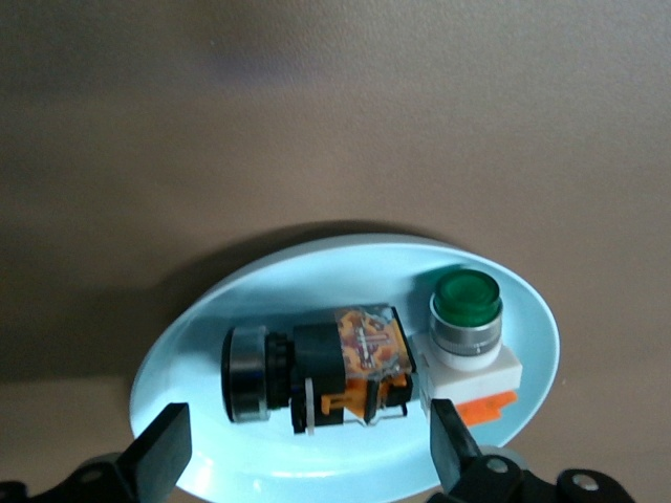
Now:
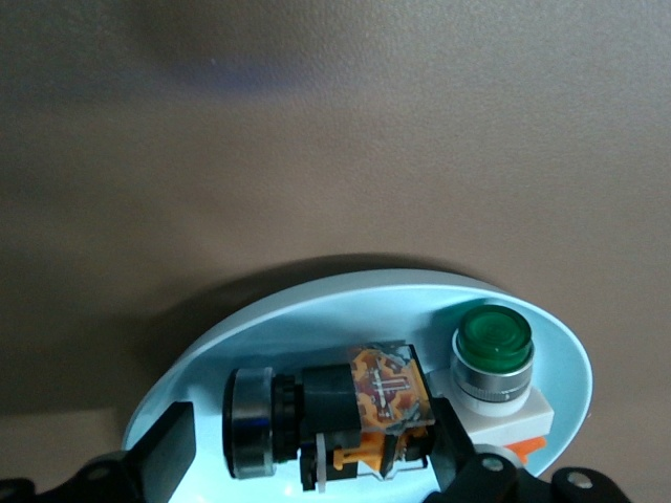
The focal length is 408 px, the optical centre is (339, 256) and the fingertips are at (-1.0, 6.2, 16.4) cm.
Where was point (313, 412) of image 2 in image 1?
[303, 361]
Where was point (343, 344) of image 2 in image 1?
[331, 306]
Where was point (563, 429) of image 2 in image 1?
[535, 387]
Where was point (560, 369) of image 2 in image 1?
[529, 331]
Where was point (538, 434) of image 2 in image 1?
[509, 388]
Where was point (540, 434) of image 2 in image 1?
[511, 388]
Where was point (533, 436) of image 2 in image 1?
[504, 390]
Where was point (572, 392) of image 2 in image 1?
[542, 352]
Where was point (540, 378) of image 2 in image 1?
[511, 338]
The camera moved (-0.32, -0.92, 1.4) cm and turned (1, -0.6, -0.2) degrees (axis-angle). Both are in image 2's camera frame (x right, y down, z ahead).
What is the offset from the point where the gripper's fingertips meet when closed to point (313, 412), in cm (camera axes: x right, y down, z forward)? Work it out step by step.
In image 1: (303, 361)
Lens distortion: small
With the camera's turn undone = (303, 361) rotated by (-1, 0.6, 0.2) degrees = (307, 368)
Parallax in y = 368 - 412 = -44 px
Pixels from centre = 368 - 256 = 112 px
Depth = (focal length * move down - pixels from centre * move ahead) / parallax = (408 * (-0.92) - 112 * 1.4) / (-44) = (-375.36 - 156.8) / (-44) = -532.16 / (-44) = 12.1 cm
Right of the camera = (x - centre x) * depth / focal length = (313 - 339) * 12.1 / 408 = -0.8 cm
Down from the camera = (y - centre y) * depth / focal length = (412 - 256) * 12.1 / 408 = 4.6 cm
From the fingertips = (right, down, depth) - fingertips = (-0.8, 4.6, 12.1) - (-1.0, 6.2, 16.4) = (0.2, -1.6, -4.3) cm
Is that point where the fingertips would close? no
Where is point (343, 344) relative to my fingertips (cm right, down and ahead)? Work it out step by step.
In image 1: (331, 306)
Lens distortion: small
With the camera's turn undone = (331, 306) rotated by (-1, 0.6, 0.2) degrees = (335, 313)
Parallax in y = 313 - 344 = -31 px
Pixels from centre = 313 - 256 = 57 px
Depth = (focal length * move down - pixels from centre * move ahead) / parallax = (408 * (-0.92) - 57 * 1.4) / (-31) = (-375.36 - 79.8) / (-31) = -455.16 / (-31) = 14.7 cm
Right of the camera = (x - centre x) * depth / focal length = (343 - 339) * 14.7 / 408 = 0.1 cm
Down from the camera = (y - centre y) * depth / focal length = (344 - 256) * 14.7 / 408 = 3.2 cm
From the fingertips = (right, down, depth) - fingertips = (0.1, 3.2, 14.7) - (-1.0, 6.2, 16.4) = (1.1, -3.0, -1.7) cm
Is that point where the fingertips would close? no
